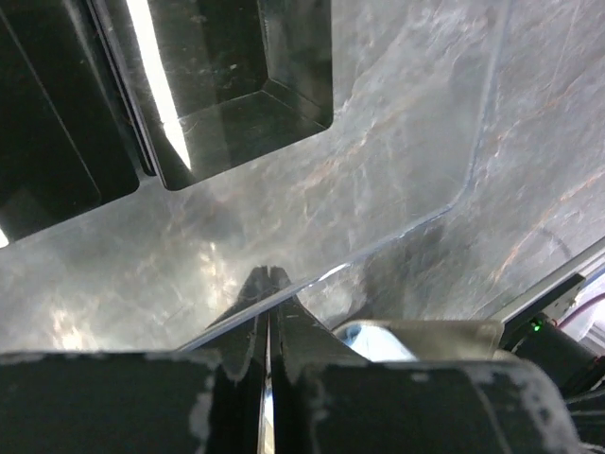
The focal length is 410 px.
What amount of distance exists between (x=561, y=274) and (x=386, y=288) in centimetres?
29.3

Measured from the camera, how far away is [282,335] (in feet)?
0.287

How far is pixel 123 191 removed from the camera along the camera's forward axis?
0.386 feet

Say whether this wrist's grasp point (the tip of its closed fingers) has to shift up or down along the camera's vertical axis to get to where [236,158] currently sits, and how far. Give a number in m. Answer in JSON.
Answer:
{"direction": "up", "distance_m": 0.042}

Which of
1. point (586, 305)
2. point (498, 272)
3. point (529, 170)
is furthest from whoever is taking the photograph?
point (586, 305)

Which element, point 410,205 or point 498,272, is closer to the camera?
point 410,205

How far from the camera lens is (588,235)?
0.418 meters

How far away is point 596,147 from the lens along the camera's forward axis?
0.992ft

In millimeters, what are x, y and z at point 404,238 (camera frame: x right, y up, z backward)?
(54, -6, -222)

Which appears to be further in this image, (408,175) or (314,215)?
(408,175)

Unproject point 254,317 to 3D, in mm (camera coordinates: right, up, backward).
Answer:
(-12, -22, -98)

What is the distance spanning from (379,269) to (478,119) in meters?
0.089

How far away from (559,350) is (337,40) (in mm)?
401

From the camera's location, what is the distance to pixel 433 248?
0.247 meters

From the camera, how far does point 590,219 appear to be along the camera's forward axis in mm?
391

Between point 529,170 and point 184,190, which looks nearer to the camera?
point 184,190

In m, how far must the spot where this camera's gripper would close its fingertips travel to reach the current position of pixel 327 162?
0.050

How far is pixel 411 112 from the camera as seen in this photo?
171mm

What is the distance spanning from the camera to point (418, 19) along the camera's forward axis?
14.7cm

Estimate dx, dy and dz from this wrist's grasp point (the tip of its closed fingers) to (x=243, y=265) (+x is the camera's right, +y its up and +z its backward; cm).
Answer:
(-1.2, 0.4, -1.5)

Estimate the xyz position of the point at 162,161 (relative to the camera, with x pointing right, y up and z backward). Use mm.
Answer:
(-42, 20, -119)

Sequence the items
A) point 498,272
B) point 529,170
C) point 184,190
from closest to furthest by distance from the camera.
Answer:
1. point 184,190
2. point 529,170
3. point 498,272

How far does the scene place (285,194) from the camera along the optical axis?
0.511 ft

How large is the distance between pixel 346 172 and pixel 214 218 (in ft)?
0.192

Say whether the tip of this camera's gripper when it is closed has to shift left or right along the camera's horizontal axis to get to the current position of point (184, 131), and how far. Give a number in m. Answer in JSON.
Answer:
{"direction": "left", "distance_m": 0.023}

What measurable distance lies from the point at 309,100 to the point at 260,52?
2.6 centimetres

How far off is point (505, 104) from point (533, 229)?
154 mm
